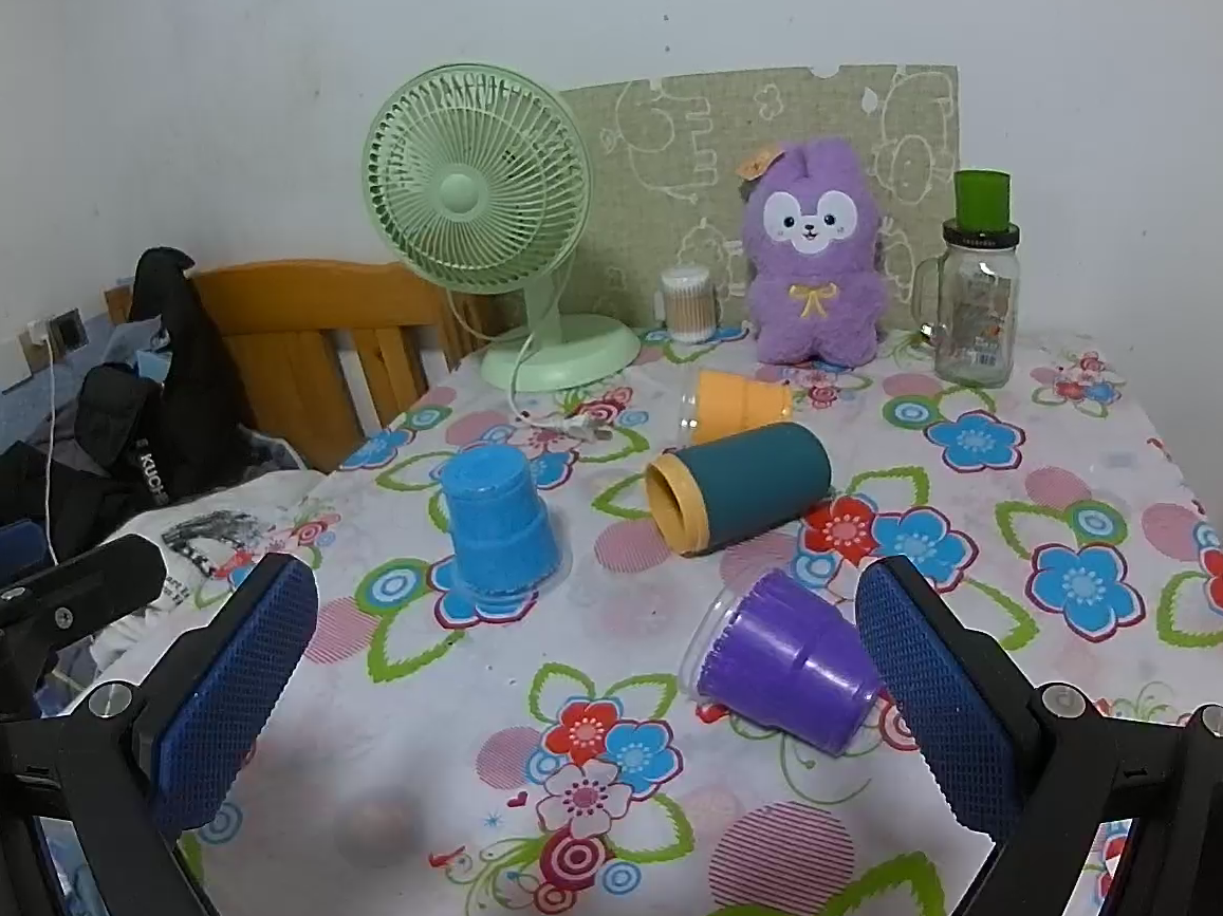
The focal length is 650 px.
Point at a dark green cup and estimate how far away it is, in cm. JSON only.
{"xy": [744, 485], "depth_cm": 37.7}
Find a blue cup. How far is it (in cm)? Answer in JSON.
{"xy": [498, 519], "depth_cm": 36.0}
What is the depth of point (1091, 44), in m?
0.445
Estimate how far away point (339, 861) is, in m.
0.217
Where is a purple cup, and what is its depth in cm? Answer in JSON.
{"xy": [786, 659], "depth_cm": 24.0}
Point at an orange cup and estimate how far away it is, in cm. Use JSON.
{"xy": [741, 405], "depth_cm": 44.9}
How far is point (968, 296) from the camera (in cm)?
48.6
